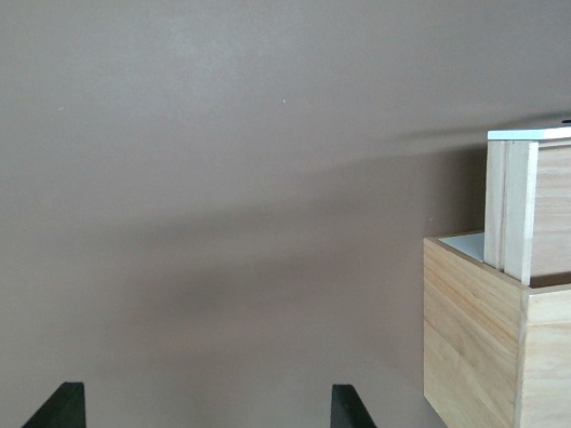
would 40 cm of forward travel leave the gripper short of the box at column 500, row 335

Nope.

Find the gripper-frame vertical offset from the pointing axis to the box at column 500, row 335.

6.5 cm down.

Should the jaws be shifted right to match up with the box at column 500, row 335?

Yep.

